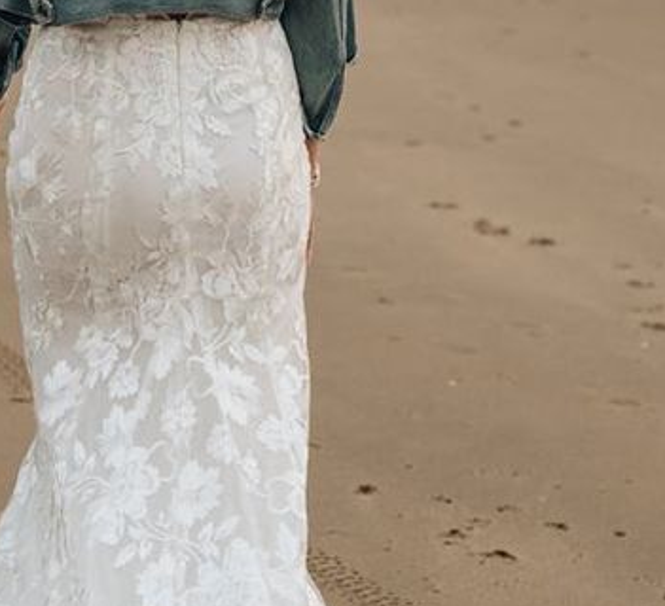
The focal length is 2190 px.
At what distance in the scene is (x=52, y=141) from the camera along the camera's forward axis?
303 centimetres

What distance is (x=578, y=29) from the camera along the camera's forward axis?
36.1 ft

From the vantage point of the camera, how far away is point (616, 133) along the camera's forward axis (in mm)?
8814

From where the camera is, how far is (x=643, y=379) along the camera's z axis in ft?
19.8

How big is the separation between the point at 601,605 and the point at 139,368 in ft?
6.28

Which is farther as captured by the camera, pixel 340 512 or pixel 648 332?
pixel 648 332

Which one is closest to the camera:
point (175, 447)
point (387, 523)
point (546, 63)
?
point (175, 447)

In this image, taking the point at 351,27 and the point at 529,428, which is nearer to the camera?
the point at 351,27

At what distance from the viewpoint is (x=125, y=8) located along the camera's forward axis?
2.92 meters

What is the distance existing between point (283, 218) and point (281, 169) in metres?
0.07

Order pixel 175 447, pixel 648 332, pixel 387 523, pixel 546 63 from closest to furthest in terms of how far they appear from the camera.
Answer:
pixel 175 447
pixel 387 523
pixel 648 332
pixel 546 63

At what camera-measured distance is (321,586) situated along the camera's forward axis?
470cm

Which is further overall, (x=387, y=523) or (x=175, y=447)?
(x=387, y=523)

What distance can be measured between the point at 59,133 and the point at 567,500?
8.12 ft

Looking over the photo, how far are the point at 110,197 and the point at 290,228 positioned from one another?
0.86ft

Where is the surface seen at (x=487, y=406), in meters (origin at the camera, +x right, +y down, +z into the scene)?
(0.41, 0.27, 5.77)

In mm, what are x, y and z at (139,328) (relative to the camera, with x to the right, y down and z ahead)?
(-268, 35, 3028)

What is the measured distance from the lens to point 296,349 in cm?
314

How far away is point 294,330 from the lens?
3.13m

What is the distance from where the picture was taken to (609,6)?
1169 centimetres

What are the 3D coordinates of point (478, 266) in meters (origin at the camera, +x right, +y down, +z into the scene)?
(0.46, -0.12, 6.93)

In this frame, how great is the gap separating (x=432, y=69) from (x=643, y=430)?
4.27m

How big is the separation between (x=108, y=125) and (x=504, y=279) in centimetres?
391
